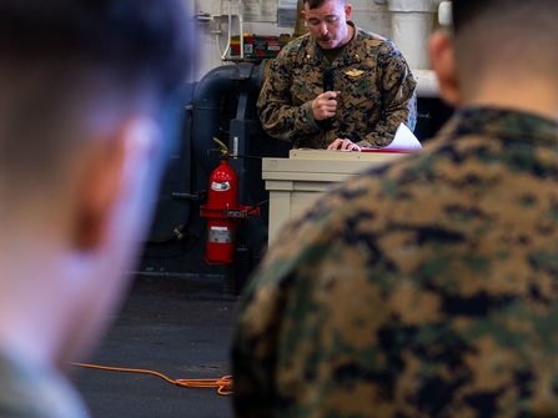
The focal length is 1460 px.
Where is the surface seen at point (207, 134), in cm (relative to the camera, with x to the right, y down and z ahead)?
(-42, -44, 857)

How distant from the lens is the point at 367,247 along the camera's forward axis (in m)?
1.55

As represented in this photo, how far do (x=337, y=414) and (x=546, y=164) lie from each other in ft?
1.13

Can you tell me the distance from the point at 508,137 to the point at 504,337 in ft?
0.72

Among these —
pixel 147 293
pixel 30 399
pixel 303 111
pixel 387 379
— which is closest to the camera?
pixel 30 399

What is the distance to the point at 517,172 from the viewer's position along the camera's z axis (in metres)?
1.53

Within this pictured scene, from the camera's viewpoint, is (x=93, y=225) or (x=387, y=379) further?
(x=387, y=379)

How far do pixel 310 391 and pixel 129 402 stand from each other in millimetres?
4195

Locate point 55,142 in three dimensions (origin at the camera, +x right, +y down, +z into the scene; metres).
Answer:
(-0.12, -0.04, 0.78)

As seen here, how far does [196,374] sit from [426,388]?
4771 millimetres

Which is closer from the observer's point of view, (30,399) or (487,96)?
(30,399)

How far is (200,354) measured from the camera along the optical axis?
6673 mm

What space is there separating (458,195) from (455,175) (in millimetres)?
26

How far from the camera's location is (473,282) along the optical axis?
4.93 feet

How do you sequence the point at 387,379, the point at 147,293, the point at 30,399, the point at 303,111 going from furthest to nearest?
the point at 147,293 > the point at 303,111 > the point at 387,379 > the point at 30,399

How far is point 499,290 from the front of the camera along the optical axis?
1.50 metres

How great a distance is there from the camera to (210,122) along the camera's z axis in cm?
856

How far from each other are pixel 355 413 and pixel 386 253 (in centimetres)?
17

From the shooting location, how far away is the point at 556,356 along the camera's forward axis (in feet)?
4.81

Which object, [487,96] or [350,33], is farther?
[350,33]

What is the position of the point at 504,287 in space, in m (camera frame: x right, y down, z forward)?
(0.23, 0.08, 1.50)

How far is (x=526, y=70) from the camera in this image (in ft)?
5.37

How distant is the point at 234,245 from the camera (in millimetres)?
8240
